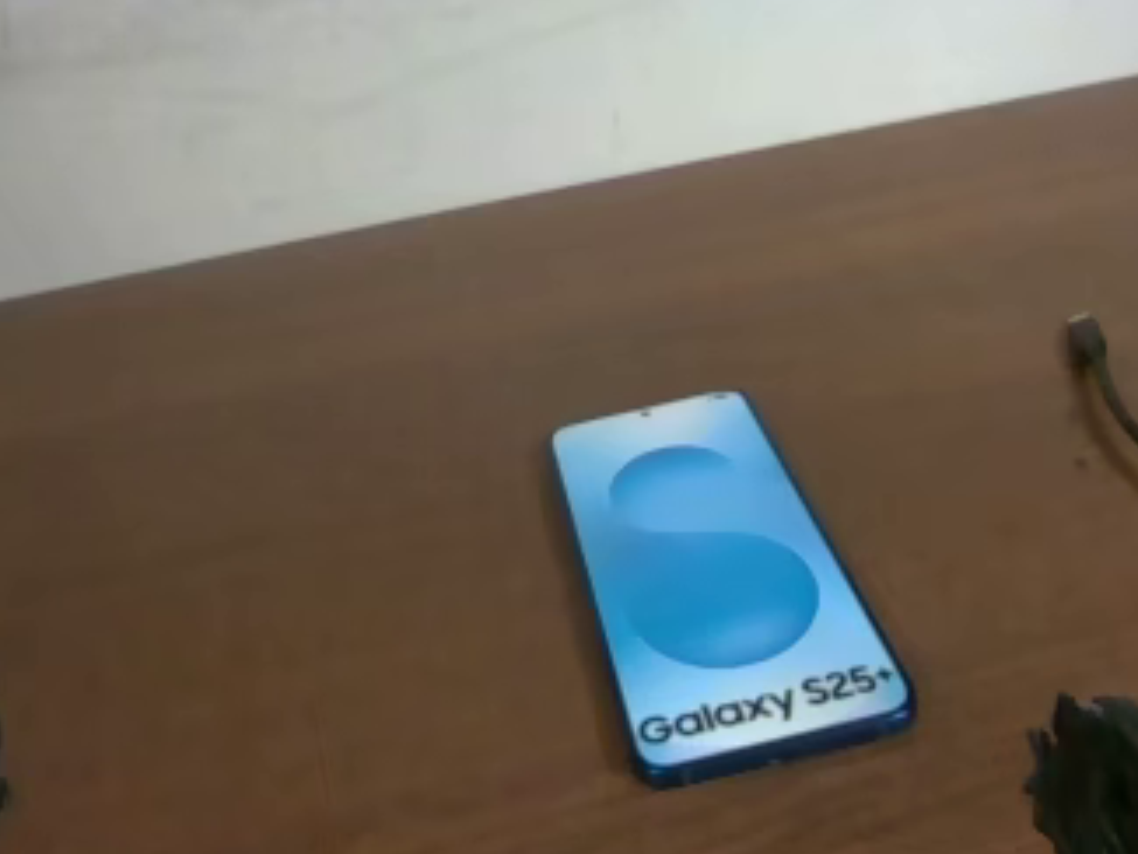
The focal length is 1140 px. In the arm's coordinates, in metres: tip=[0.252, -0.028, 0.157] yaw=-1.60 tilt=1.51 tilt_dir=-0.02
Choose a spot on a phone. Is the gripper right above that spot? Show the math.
Phone: at (754, 659)
Where the gripper would land: below the image
Offset right in the image ≈ 0.033 m
Offset up in the image ≈ 0.164 m
Image right, in the arm's axes = (cos(yaw), sin(yaw)) = (cos(-1.60), sin(-1.60)) = (-0.029, -1.000)
Image up, in the arm's axes = (-sin(yaw), cos(yaw)) = (1.000, -0.029)
Move = offset right · image right + offset up · image up = 0.033 · (-0.029, -1.000) + 0.164 · (1.000, -0.029) = (0.163, -0.038) m
Goal = tip + move = (0.252, -0.028) + (0.163, -0.038) = (0.415, -0.066) m
Length of the move = √(0.163² + (-0.038)²) = 0.167 m
Lined up (within 0.02 m)? 0.167 ≥ 0.02, so no
